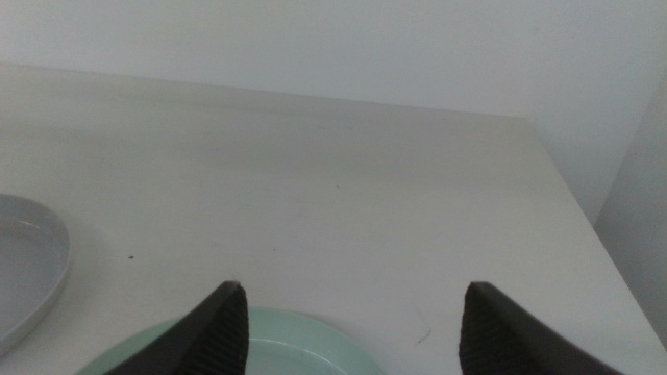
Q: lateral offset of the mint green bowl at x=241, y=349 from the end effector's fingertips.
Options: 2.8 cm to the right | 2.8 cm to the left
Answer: 2.8 cm to the left
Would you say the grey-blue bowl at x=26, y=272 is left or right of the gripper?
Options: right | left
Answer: left
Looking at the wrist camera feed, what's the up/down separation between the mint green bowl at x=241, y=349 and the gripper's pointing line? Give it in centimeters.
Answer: 0.2 cm down
